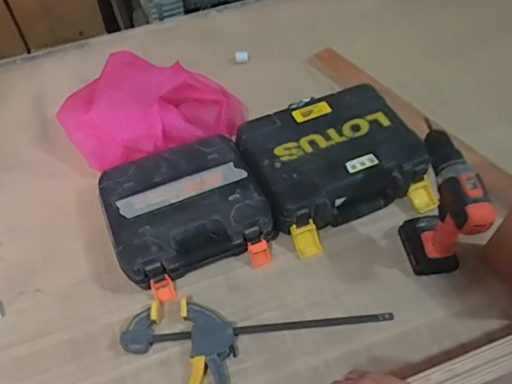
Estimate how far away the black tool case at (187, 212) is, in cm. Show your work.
Opposite edges: (112, 243), (261, 190)
Real size ≈ 31.4 cm
Size in pixels = √((261 - 112)² + (243 - 190)²) = 158 px
Focal length ≈ 460 px
Distance from the camera = focal length × real size / size in pixels = 460 × 31.4 / 158 = 91.4 cm
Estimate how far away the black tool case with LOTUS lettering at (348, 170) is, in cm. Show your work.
Opposite edges: (258, 185), (421, 140)
Real size ≈ 34.9 cm
Size in pixels = √((421 - 258)² + (185 - 140)²) = 169 px
Distance from the camera = focal length × real size / size in pixels = 460 × 34.9 / 169 = 95.0 cm
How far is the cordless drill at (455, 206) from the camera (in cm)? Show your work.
Opposite edges: (449, 136), (415, 275)
Real size ≈ 25.0 cm
Size in pixels = √((449 - 415)² + (275 - 136)²) = 143 px
Distance from the camera = focal length × real size / size in pixels = 460 × 25.0 / 143 = 80.4 cm
